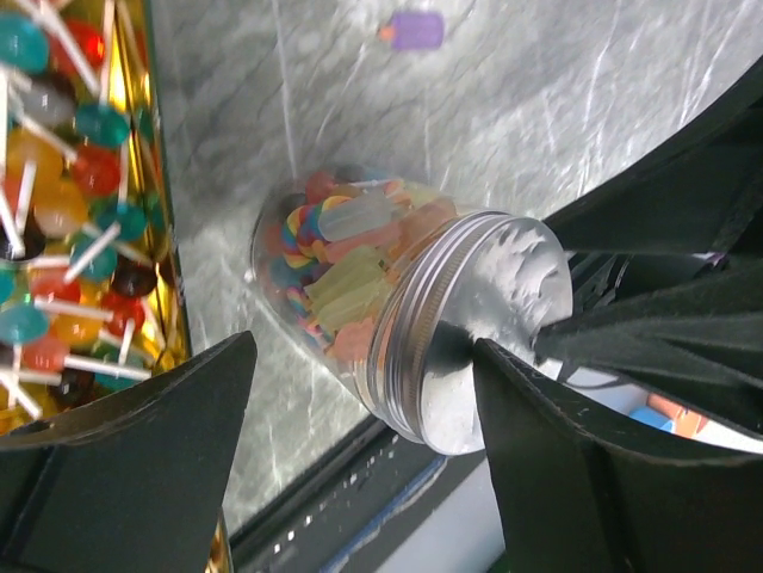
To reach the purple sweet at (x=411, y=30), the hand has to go right.
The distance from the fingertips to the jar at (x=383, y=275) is 23 millimetres.
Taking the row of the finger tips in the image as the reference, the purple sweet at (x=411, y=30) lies above it.
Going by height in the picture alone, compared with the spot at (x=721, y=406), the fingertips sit higher.
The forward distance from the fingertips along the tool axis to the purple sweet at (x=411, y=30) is 142 millimetres.
